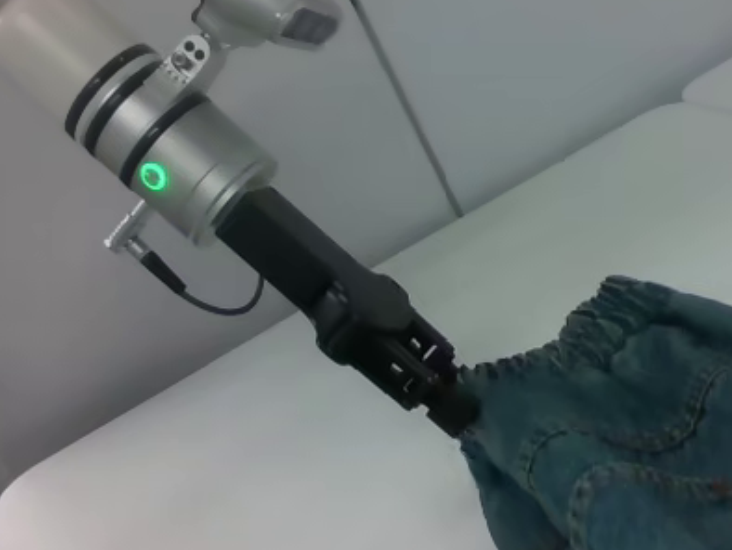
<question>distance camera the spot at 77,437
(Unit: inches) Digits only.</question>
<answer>34.6</answer>
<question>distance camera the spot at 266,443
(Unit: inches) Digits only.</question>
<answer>27.7</answer>
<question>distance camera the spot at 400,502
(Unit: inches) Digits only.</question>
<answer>22.6</answer>
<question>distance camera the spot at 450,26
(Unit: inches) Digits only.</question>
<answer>32.1</answer>
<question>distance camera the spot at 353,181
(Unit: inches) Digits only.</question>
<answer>33.3</answer>
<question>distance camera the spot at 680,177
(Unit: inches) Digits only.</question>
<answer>29.3</answer>
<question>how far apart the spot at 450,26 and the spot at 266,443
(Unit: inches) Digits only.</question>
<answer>13.0</answer>
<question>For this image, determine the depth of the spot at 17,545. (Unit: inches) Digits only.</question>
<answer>29.2</answer>
